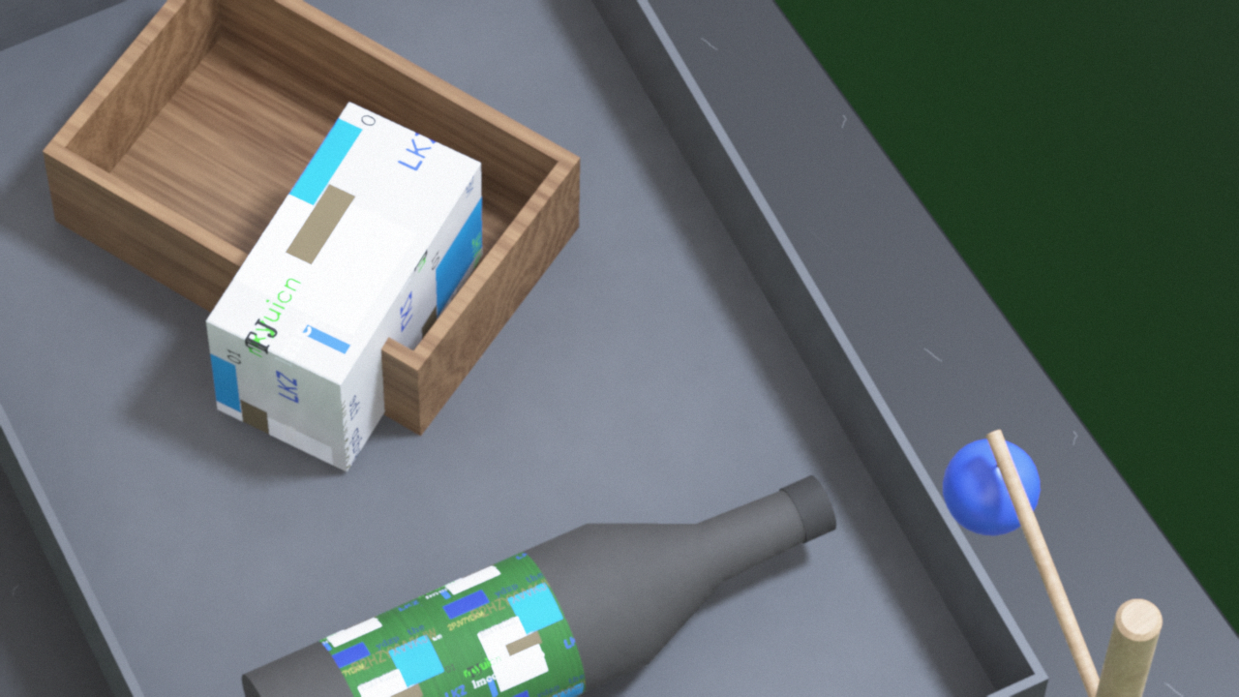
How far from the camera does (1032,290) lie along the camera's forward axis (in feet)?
9.839

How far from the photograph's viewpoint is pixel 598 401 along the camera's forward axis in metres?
2.387

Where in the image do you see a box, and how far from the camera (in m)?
(345, 284), 2.305 m

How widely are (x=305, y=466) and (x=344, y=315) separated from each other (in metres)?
0.106

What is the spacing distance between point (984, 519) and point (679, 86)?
0.571 m

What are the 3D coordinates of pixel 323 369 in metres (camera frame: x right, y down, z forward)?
(-0.146, 0.010, 2.281)

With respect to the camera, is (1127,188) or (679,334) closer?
(679,334)

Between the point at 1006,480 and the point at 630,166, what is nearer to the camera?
the point at 1006,480

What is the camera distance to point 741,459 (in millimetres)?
2372

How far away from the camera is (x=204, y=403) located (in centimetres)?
238.2

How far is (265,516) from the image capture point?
7.716 feet

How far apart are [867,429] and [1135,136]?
459 mm

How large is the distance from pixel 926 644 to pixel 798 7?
906 millimetres

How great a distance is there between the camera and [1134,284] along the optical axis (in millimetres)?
2836

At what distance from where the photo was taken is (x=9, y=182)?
244.3cm

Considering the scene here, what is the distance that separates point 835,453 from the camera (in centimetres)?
237.4

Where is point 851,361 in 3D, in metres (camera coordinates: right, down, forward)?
(0.116, 0.007, 2.318)

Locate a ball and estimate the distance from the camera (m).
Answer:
[986, 489], 1.884 m

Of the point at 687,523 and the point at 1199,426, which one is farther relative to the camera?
the point at 1199,426
